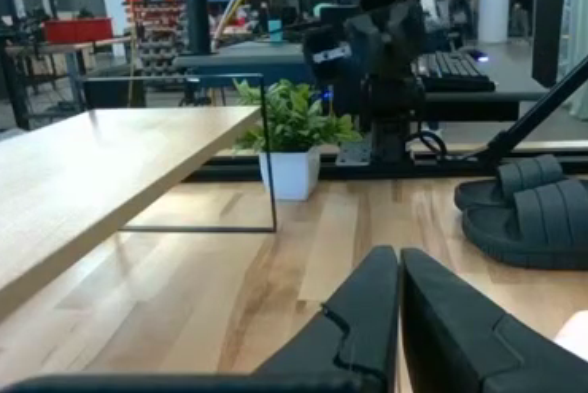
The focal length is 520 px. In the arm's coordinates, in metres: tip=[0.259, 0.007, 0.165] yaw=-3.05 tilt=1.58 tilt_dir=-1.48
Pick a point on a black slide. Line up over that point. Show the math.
Black slide: at (549, 234)
Spot straight below the gripper: below the image
Gap right in the image ≈ 0.173 m
Gap up in the image ≈ 0.352 m
Image right, in the arm's axes = (cos(yaw), sin(yaw)) = (cos(-3.05), sin(-3.05)) = (-0.996, -0.091)
Image up, in the arm's axes = (-sin(yaw), cos(yaw)) = (0.091, -0.996)
Move = gap right × image right + gap up × image up = 0.173 × (-0.996, -0.091) + 0.352 × (0.091, -0.996) = (-0.140, -0.366) m
Goal = tip + move = (0.259, 0.007) + (-0.140, -0.366) = (0.119, -0.359) m
Distance to move = √((-0.140)² + (-0.366)²) = 0.392 m
Lined up already (within 0.02 m)? 0.392 ≥ 0.02, so no
